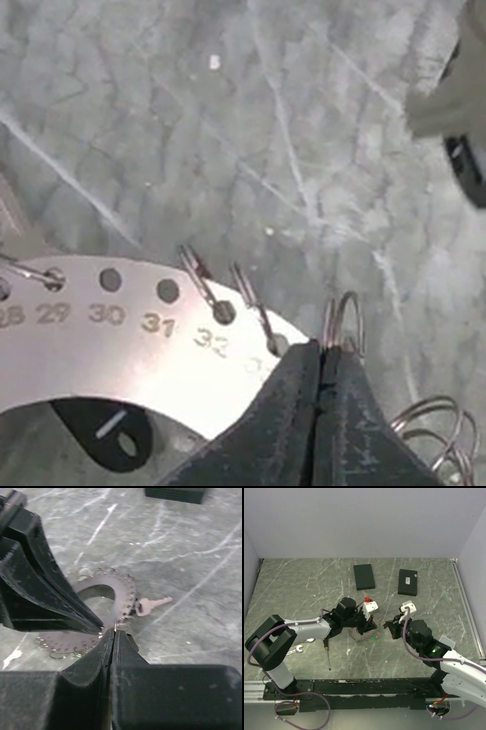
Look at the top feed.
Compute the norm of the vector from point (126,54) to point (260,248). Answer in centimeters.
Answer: 6.2
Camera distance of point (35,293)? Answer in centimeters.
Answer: 18.4
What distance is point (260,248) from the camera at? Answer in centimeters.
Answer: 23.5
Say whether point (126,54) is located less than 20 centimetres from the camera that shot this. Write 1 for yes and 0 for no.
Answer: 0
